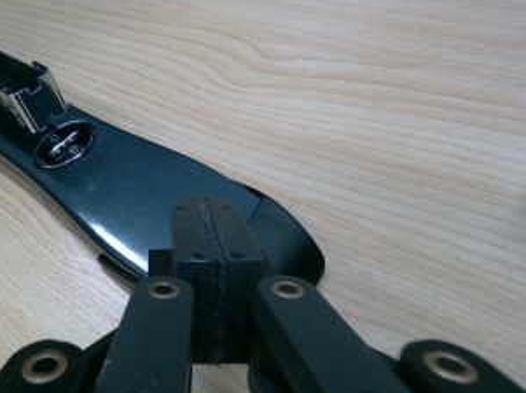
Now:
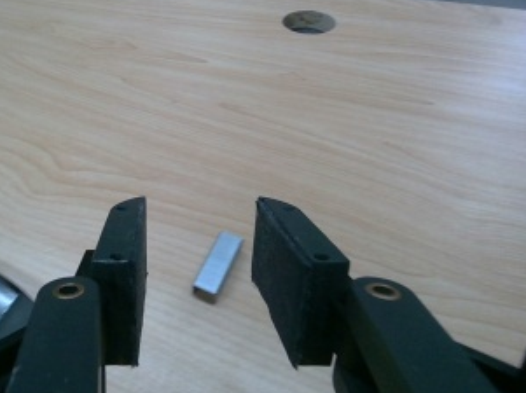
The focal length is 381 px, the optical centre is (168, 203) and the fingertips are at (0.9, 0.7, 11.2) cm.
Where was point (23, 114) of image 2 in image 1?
[202, 4]
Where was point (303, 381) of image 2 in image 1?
out of view
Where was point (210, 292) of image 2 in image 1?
out of view
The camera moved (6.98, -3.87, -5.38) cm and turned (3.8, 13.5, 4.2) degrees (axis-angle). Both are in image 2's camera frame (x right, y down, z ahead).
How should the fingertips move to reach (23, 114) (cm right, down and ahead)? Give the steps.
Match in image 1: (202, 4)
Lens distortion: small
Corrected for the turn = (202, 4) rotated by (-3.8, -13.5, -4.2) degrees = (99, 35)
Parallax in y = 35 - 114 = -79 px
Pixels from centre = 35 - 203 = -168 px
Depth = (focal length * move down - pixels from centre * move ahead) / parallax = (381 * (-3.87) - (-168) * (-5.38)) / (-79) = (-1474.47 - 903.84) / (-79) = -2378.31 / (-79) = 30.1 cm
Right of the camera = (x - centre x) * depth / focal length = (23 - 168) * 30.1 / 381 = -11.5 cm
Down from the camera = (y - centre y) * depth / focal length = (114 - 203) * 30.1 / 381 = -7.0 cm
From the fingertips = (right, down, depth) - fingertips = (-11.5, -7.0, 30.1) - (0.9, 0.7, 11.2) = (-12.4, -7.7, 18.9) cm
Between the fingers? no
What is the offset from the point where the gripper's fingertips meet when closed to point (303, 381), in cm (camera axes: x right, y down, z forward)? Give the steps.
Match in image 1: out of view, so can't triangulate
Depth by eye ≈ 15.9 cm
Right of the camera = (x - centre x) * depth / focal length = (303 - 168) * 15.9 / 381 = 5.6 cm
Down from the camera = (y - centre y) * depth / focal length = (381 - 203) * 15.9 / 381 = 7.4 cm
From the fingertips = (right, down, depth) - fingertips = (5.6, 7.4, 15.9) - (0.9, 0.7, 11.2) = (4.7, 6.7, 4.7) cm
Between the fingers? no
